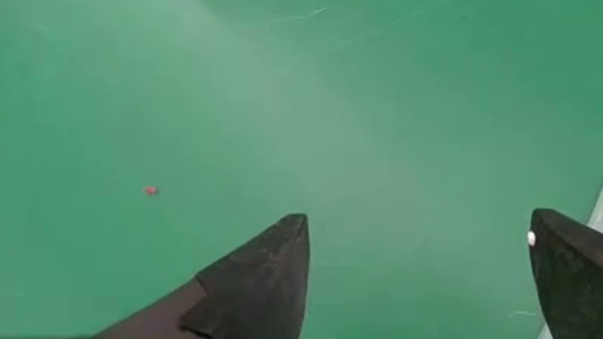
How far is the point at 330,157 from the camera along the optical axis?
0.239 m

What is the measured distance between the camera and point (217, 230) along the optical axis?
9.49 inches

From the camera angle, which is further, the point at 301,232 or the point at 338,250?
the point at 338,250

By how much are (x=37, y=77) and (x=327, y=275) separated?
19.6 cm

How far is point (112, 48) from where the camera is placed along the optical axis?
0.286m

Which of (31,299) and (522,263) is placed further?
(31,299)

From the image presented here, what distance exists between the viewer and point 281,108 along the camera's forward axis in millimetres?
252

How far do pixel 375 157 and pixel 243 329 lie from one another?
17.2cm

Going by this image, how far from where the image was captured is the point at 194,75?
269mm

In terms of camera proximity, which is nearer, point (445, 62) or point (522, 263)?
point (522, 263)

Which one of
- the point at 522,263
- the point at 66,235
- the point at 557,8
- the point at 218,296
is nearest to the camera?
the point at 218,296

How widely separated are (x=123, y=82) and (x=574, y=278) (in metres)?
0.251

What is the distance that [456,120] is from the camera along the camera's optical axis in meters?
0.229

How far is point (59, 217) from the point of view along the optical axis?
0.262 metres

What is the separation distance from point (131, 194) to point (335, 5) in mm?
142

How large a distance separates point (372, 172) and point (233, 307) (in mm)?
170

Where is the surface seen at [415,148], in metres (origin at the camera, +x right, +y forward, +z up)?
(0.054, 0.230, 0.010)

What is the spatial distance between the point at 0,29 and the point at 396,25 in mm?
229

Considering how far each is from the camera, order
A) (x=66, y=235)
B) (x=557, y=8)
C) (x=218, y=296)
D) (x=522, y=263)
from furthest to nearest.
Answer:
(x=66, y=235) > (x=557, y=8) > (x=522, y=263) > (x=218, y=296)

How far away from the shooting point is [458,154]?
22.5 cm

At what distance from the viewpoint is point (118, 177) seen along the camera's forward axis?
0.856 ft

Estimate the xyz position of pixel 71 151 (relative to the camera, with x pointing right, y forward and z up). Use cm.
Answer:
(-11.7, 27.2, 1.0)

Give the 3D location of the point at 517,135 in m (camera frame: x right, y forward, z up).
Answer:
(0.101, 0.221, 0.016)
